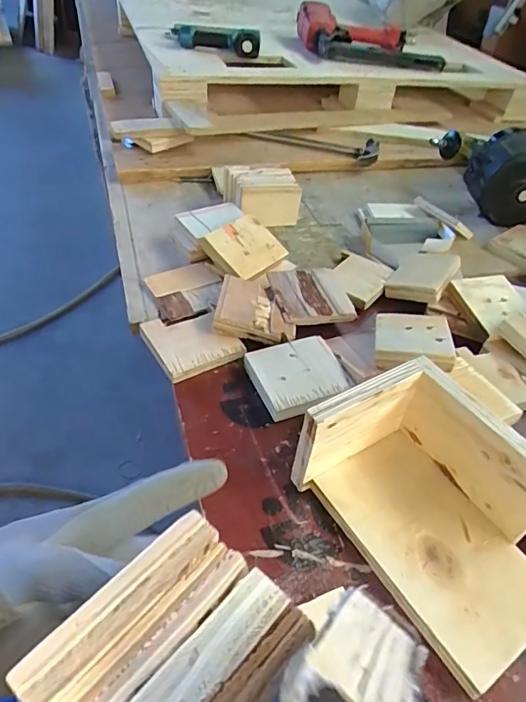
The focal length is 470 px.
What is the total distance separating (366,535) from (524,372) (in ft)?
0.898

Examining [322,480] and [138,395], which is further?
[138,395]

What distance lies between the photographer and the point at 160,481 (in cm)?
28.7

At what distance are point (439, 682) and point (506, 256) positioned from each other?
0.575 meters

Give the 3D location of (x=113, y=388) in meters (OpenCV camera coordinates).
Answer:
(-0.397, 0.100, 1.274)

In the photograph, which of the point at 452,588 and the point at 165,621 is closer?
the point at 165,621

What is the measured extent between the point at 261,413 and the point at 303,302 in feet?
0.502

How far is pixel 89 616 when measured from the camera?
0.590ft

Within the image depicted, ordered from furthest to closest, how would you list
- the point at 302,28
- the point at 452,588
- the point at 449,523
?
the point at 302,28 → the point at 449,523 → the point at 452,588

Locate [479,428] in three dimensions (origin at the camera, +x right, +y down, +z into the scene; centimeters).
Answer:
(16.6, 6.0, 35.7)

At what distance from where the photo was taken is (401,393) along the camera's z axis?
0.388 meters

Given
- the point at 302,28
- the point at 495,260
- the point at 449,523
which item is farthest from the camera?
the point at 302,28

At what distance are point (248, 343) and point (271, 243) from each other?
0.568ft

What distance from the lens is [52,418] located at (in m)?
1.237

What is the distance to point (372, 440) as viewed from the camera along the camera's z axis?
41.9 cm

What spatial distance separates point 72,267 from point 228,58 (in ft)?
3.823

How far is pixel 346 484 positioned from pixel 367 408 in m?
0.071

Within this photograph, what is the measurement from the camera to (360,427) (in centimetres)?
38.2

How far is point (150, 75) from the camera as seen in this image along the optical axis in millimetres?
1025

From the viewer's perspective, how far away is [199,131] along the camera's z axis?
0.819 meters

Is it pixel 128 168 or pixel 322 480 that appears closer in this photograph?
pixel 322 480

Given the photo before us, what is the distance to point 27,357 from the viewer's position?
1.330m

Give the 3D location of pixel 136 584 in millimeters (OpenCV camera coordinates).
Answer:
(-50, 92, 190)
